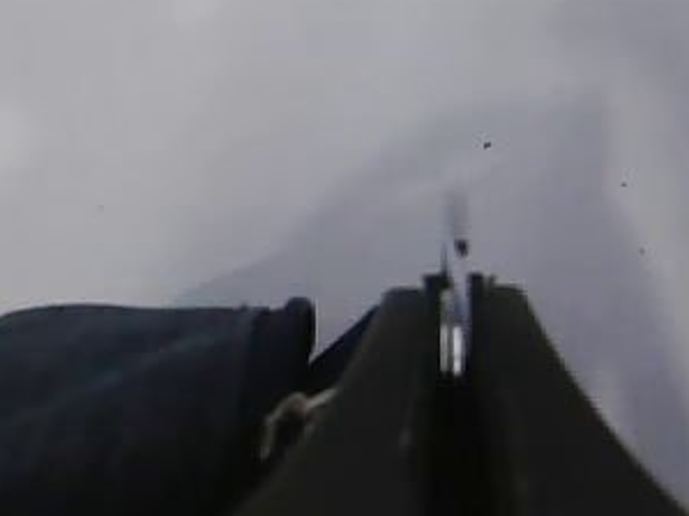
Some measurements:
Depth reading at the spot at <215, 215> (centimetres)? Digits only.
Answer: 28.7
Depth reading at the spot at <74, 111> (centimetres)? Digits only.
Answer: 29.8
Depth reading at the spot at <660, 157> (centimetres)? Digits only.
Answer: 26.8
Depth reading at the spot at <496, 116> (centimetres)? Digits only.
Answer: 27.7
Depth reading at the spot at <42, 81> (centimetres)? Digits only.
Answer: 30.1
